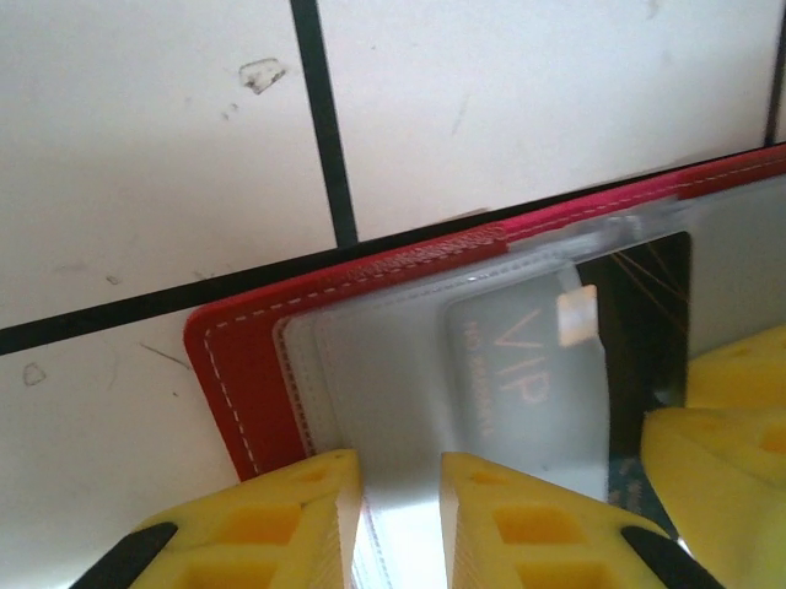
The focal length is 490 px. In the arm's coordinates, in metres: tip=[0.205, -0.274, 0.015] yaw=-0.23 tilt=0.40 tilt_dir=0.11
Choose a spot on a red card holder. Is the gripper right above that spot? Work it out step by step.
Red card holder: pixel (230, 338)
Spot straight below the gripper: (397, 474)
Gap right in the picture: about -0.027 m
Gap up in the picture: about 0.031 m
Picture right, in the arm's axes = (cos(yaw), sin(yaw)) = (cos(-0.23), sin(-0.23)) = (0.974, -0.228)
Picture up, in the arm's axes = (-sin(yaw), cos(yaw)) = (0.228, 0.974)
Move = gap right * picture right + gap up * picture up = -0.027 * (0.974, -0.228) + 0.031 * (0.228, 0.974) = (-0.019, 0.036) m
Target = tip + move = (0.205, -0.274) + (-0.019, 0.036) = (0.186, -0.238) m
Length of the move = sqrt((-0.019)^2 + 0.036^2) = 0.041 m
Lined up (within 0.02 m)? 0.041 >= 0.02, so no
